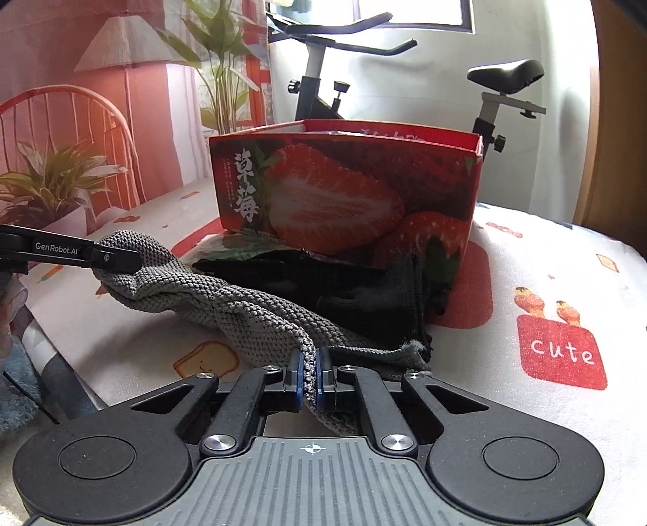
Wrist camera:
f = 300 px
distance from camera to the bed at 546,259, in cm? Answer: The depth is 29.8 cm.
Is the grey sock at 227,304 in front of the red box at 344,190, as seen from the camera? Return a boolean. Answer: true
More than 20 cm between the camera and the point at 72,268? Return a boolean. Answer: true
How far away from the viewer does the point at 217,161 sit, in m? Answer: Close to 0.339 m.
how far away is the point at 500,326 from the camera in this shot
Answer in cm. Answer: 21.5 cm from the camera.
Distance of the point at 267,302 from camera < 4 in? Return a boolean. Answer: false
